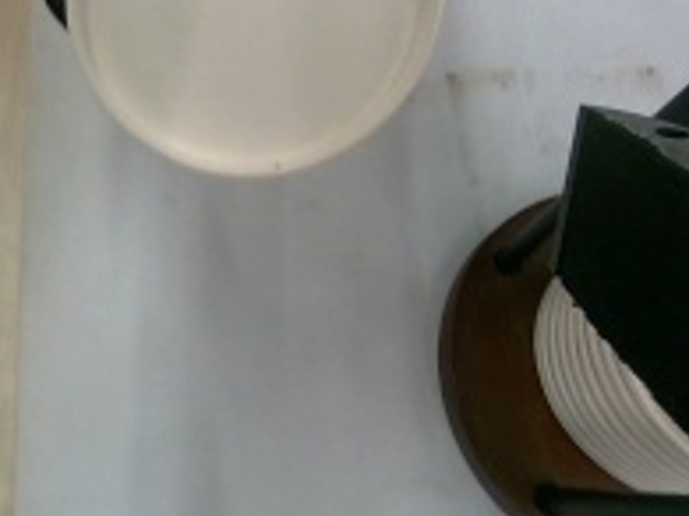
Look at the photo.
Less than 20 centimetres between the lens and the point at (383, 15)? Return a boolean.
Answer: True
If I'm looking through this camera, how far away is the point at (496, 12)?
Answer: 27.5 centimetres.
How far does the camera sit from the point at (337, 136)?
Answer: 12.1 centimetres.
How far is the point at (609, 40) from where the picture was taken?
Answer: 28.0 centimetres.
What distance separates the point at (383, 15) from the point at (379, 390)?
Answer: 13.5 centimetres.
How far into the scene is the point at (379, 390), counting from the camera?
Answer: 22.8 centimetres.
